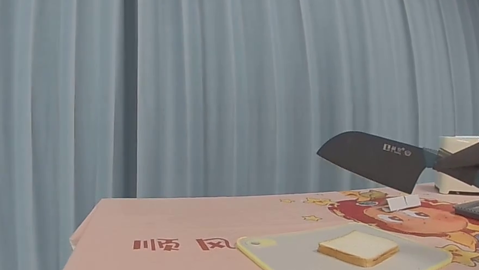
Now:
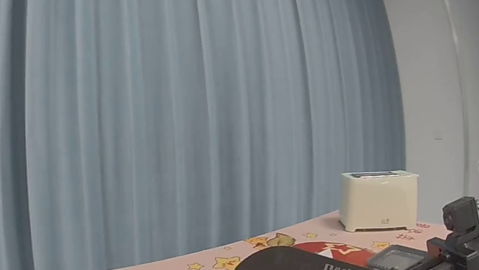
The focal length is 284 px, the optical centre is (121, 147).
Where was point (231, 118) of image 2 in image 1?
[332, 88]
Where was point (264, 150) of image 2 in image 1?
[366, 125]
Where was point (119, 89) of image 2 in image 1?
[222, 56]
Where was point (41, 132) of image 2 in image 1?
[151, 91]
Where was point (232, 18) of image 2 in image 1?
out of view
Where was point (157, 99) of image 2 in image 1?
[259, 66]
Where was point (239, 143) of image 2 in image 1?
[341, 115]
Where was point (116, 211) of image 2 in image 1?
[215, 170]
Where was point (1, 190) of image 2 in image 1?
[113, 140]
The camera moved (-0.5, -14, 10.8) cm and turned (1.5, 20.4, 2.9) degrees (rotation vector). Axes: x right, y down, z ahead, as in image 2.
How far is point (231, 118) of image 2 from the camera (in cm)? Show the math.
Same point in image 1: (332, 88)
Lens distortion: too large to triangulate
Depth: about 131.7 cm
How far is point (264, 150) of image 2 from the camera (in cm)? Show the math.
Same point in image 1: (366, 125)
Lens distortion: too large to triangulate
Depth: about 139.3 cm
